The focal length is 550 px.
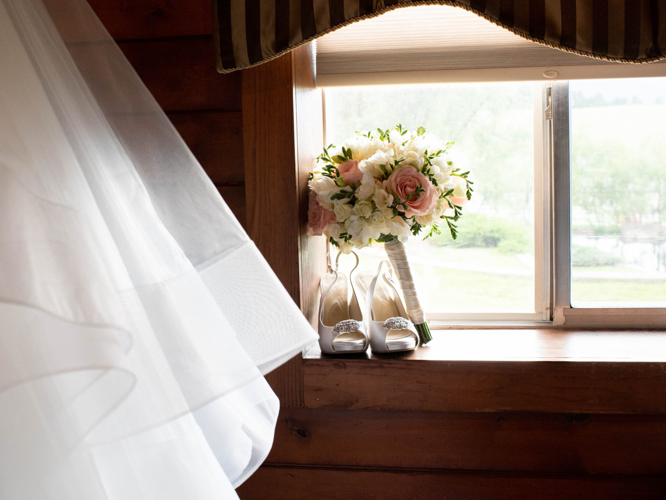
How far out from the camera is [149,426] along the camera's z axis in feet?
1.59

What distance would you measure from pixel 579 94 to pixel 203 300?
3.63ft

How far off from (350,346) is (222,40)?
67 cm

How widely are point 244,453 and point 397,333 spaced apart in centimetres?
59

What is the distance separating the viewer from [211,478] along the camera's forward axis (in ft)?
1.82

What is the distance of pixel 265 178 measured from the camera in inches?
45.8

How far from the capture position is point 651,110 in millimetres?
1293

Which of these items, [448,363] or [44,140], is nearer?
[44,140]

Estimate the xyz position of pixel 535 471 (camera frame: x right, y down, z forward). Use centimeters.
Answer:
(42, 46, 115)

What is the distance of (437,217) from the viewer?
1.17 metres

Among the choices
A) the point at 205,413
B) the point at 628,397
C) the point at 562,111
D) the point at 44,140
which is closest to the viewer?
the point at 44,140

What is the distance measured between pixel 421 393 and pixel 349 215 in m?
0.39

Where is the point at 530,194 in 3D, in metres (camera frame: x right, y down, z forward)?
(0.49, -0.14, 1.35)

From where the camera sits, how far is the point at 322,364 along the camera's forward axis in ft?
3.81

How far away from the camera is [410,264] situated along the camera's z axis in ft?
4.28

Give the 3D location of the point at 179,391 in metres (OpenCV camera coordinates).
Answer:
(-0.14, 0.13, 0.50)

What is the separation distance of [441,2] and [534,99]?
0.44m

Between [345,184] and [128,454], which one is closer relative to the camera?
[128,454]

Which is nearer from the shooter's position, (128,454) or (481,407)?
(128,454)

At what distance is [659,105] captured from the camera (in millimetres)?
1290

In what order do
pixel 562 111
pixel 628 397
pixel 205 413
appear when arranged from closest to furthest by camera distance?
pixel 205 413
pixel 628 397
pixel 562 111

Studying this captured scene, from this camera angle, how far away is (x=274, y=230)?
3.83ft

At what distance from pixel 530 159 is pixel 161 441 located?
1116mm
